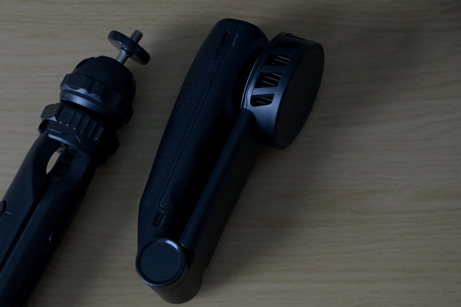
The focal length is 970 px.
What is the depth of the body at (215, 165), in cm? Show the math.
Edge pixels: (284, 32), (154, 292)
True size ≈ 16.9 cm
Apparent size = √((284 − 154)² + (292 − 32)²) = 291 px
Depth = focal length × true size ÷ apparent size = 970 × 16.9 ÷ 291 = 56.3 cm
